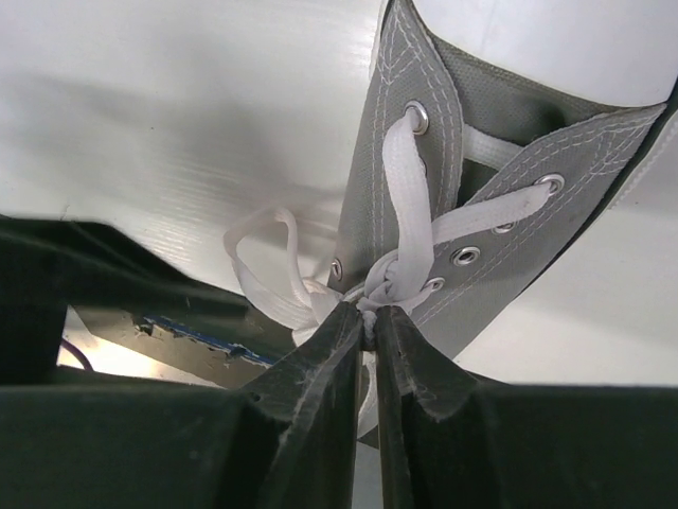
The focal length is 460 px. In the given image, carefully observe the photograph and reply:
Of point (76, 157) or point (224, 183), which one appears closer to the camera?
point (224, 183)

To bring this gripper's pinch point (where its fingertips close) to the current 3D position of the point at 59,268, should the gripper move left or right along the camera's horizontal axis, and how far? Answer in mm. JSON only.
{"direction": "left", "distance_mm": 105}

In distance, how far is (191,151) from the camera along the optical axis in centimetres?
23.9

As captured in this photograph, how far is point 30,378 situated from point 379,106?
171 mm

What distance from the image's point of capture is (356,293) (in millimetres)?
165

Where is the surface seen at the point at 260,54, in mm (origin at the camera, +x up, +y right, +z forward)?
(80, -31, 184)

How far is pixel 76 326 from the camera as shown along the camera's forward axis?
0.474 m

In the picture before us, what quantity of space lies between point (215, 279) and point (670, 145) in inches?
10.24

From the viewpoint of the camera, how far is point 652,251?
0.530 ft

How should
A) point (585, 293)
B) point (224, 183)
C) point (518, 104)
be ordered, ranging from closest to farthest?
point (518, 104) → point (585, 293) → point (224, 183)

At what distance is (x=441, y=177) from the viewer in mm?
127

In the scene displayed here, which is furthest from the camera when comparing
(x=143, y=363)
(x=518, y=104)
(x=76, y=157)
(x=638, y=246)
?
(x=143, y=363)

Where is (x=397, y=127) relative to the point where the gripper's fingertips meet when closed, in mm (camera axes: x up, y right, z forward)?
(52, 6, -25)

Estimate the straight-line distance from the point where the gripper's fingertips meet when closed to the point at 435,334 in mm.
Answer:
39

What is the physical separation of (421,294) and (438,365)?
6.2 cm

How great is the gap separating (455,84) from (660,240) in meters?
0.106

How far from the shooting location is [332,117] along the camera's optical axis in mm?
188

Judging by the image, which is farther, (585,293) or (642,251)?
(585,293)

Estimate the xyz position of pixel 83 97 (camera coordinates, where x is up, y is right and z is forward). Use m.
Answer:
(0.082, -0.133, 0.248)

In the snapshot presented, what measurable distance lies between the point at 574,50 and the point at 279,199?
16.1cm

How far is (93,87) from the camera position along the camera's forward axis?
0.240m

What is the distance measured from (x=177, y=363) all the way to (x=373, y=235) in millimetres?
321

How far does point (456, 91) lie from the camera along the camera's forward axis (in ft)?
0.372

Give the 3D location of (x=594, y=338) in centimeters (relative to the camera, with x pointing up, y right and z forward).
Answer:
(-3.9, 11.8, 20.1)

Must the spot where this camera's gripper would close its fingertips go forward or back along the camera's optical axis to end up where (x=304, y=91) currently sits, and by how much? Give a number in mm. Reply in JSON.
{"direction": "forward", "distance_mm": 37}

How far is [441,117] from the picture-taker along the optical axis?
0.391 feet

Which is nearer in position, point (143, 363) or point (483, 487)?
point (483, 487)
